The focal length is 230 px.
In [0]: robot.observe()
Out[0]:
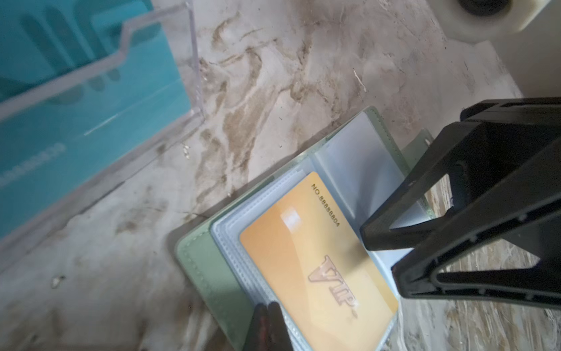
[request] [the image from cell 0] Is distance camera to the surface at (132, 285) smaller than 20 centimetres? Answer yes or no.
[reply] Yes.
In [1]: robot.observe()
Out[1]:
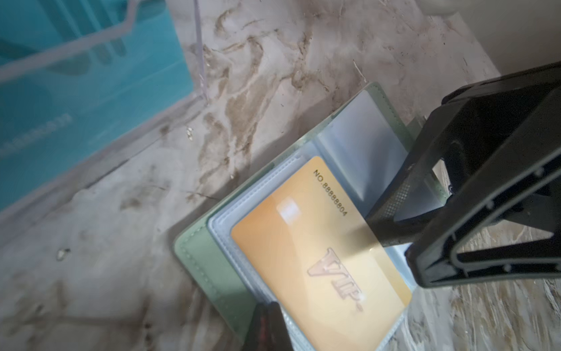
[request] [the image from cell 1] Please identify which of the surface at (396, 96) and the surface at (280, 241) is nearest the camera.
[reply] The surface at (280, 241).
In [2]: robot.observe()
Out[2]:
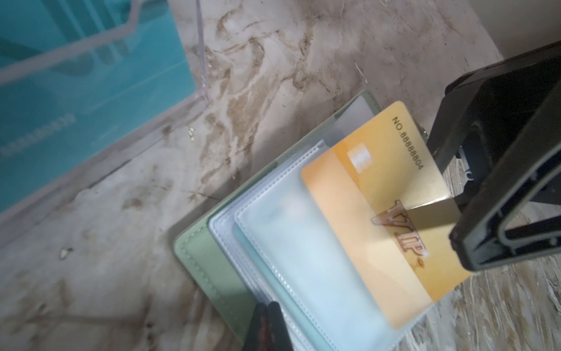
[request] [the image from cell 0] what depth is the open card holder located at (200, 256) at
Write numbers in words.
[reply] Nine centimetres.
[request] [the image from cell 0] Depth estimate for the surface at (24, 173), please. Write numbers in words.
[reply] Six centimetres.
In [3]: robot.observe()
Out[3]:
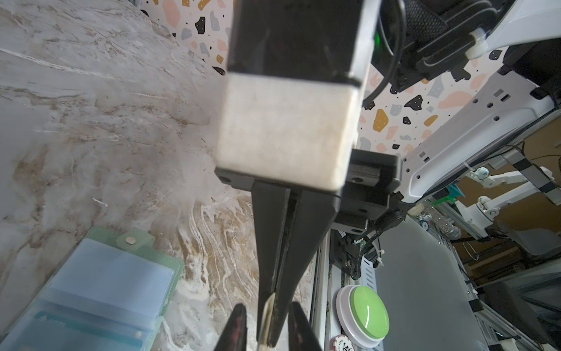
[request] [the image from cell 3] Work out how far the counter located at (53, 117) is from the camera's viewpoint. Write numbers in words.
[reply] Twenty-eight centimetres.
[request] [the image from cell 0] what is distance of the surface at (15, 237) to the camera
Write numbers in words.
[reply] Seven centimetres.
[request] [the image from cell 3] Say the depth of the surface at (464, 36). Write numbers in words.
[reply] Seventeen centimetres.
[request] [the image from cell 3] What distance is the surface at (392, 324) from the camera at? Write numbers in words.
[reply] Forty-two centimetres.
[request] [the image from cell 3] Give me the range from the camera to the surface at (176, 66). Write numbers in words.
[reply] Fifty-three centimetres.
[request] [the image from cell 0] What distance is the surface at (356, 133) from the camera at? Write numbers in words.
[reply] Sixteen centimetres.
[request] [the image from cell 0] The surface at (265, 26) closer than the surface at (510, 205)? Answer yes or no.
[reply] No.
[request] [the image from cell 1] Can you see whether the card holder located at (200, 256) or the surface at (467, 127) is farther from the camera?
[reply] The surface at (467, 127).
